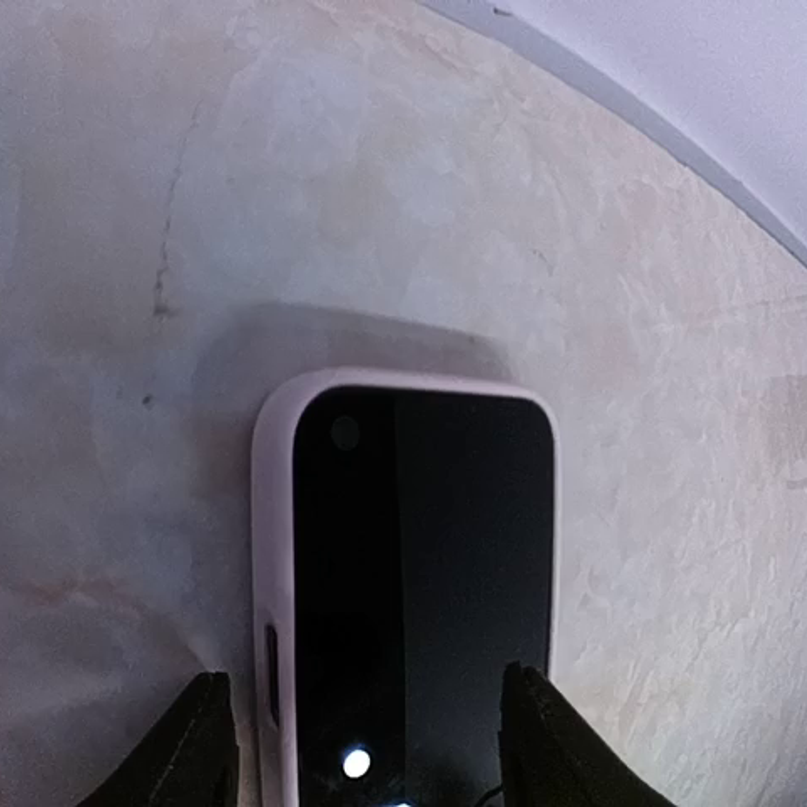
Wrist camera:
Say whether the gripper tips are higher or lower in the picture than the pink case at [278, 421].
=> lower
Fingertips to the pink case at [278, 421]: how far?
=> 2.0 inches
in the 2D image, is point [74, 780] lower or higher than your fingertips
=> lower
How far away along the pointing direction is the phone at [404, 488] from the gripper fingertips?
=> 1.1 inches
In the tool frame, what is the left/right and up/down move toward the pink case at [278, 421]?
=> left by 0.6 inches, then up by 1.6 inches
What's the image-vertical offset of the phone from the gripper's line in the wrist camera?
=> up by 1.0 inches
